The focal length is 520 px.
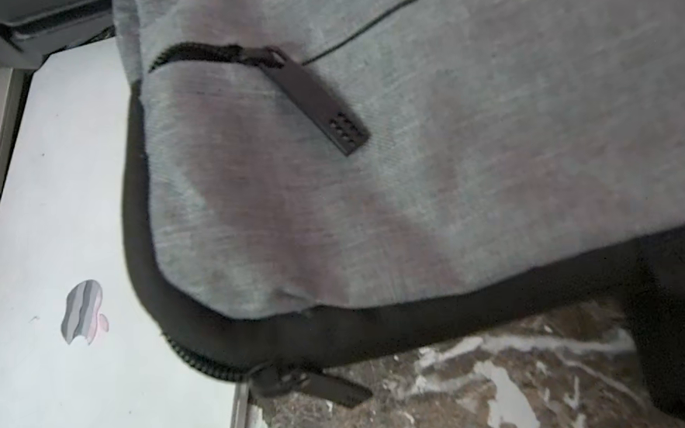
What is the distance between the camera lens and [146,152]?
126 mm

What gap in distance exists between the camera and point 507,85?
0.12 m

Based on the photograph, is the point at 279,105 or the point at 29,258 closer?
the point at 279,105

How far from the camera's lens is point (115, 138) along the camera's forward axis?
297mm

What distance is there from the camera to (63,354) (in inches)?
11.04

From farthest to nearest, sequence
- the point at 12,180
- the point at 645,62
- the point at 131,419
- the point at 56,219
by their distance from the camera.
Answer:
1. the point at 12,180
2. the point at 56,219
3. the point at 131,419
4. the point at 645,62

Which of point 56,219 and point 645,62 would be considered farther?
point 56,219

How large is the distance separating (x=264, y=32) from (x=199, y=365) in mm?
85

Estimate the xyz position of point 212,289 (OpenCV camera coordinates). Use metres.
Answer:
(-0.027, 0.015, 0.113)

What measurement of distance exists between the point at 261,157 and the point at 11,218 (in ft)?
0.92

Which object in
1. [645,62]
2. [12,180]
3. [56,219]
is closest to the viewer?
[645,62]

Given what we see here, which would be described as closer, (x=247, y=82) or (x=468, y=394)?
(x=247, y=82)

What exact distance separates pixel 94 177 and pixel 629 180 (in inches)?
10.90

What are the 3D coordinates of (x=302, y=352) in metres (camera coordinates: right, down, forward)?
(-0.009, 0.027, 0.116)

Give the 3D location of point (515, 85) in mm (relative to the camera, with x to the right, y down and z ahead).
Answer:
(42, -29, 123)

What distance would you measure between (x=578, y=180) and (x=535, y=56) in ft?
0.10

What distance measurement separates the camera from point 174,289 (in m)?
0.12

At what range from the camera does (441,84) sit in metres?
0.13

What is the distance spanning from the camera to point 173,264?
0.12 meters

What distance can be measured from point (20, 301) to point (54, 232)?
4.1 cm

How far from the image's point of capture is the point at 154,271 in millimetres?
118

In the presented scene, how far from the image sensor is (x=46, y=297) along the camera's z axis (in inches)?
11.73

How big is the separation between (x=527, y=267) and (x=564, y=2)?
0.198ft
